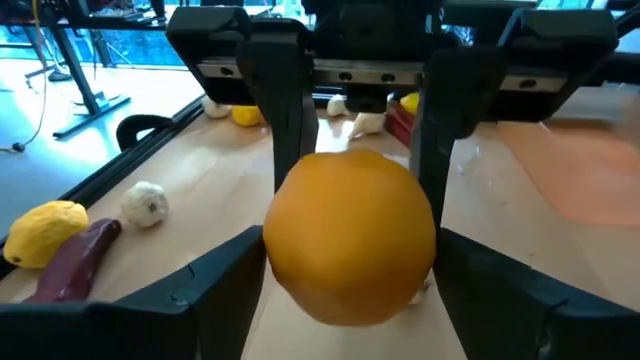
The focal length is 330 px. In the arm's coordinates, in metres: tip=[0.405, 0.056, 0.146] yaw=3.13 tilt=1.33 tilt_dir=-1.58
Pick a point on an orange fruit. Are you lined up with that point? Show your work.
Orange fruit: pixel (350, 231)
Going straight down, the gripper lands at: (352, 239)
Error right in the picture ≈ -0.003 m
Error up in the picture ≈ -0.016 m, ignoring height (the point only appears above the landing spot because of the viewpoint)
Picture right, in the arm's axes = (cos(yaw), sin(yaw)) = (cos(3.13), sin(3.13)) = (-1.000, 0.012)
Picture up, in the arm's axes = (-sin(yaw), cos(yaw)) = (-0.012, -1.000)
Move = error right * picture right + error up * picture up = -0.003 * (-1.000, 0.012) + (-0.016) * (-0.012, -1.000) = (0.003, 0.016) m
New position = tip + move = (0.405, 0.056) + (0.003, 0.016) = (0.408, 0.072) m
Distance to move = sqrt(0.003^2 + 0.016^2) = 0.016 m
Lined up (within 0.02 m)? 0.016 < 0.02, so yes
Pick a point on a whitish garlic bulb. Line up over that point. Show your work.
Whitish garlic bulb: pixel (143, 201)
Going straight down, the gripper lands at: (352, 239)
Error right in the picture ≈ -0.192 m
Error up in the picture ≈ 0.177 m
Picture right, in the arm's axes = (cos(yaw), sin(yaw)) = (cos(3.13), sin(3.13)) = (-1.000, 0.012)
Picture up, in the arm's axes = (-sin(yaw), cos(yaw)) = (-0.012, -1.000)
Move = error right * picture right + error up * picture up = -0.192 * (-1.000, 0.012) + 0.177 * (-0.012, -1.000) = (0.190, -0.179) m
New position = tip + move = (0.405, 0.056) + (0.190, -0.179) = (0.595, -0.123) m
Distance to move = sqrt(0.190^2 + (-0.179)^2) = 0.261 m
Lined up to begin with (within 0.02 m)? 0.261 >= 0.02, so no
